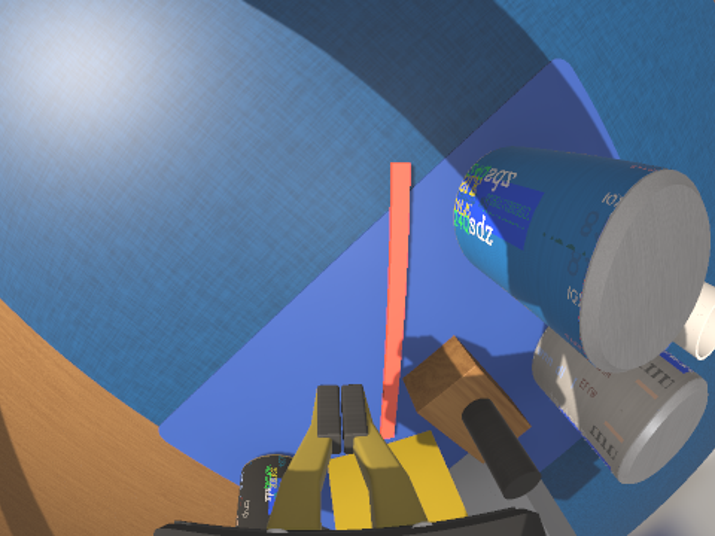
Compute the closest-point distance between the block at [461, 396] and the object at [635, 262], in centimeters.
4.3 cm
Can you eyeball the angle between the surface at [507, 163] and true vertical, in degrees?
0°
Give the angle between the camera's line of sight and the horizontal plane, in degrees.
68°
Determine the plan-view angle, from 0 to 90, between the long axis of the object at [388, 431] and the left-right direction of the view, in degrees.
90°
